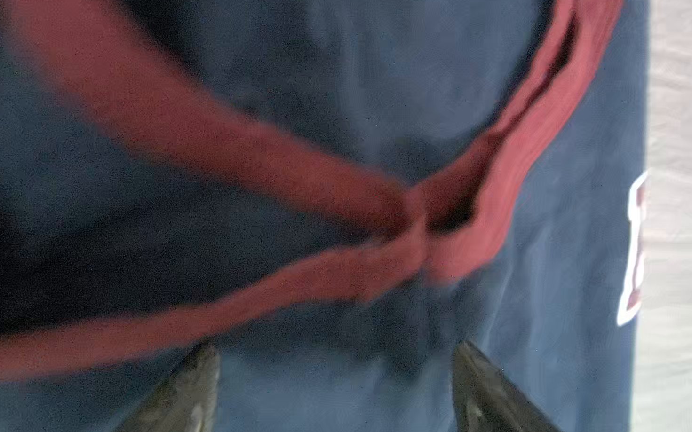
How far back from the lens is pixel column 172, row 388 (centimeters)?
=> 7.5 cm
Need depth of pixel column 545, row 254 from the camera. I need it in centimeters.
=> 14.1 cm
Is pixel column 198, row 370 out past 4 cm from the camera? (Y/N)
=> Y
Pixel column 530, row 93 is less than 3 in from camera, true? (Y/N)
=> N
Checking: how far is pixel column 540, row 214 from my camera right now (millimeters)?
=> 136 mm
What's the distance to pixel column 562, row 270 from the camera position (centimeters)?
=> 14.7 cm
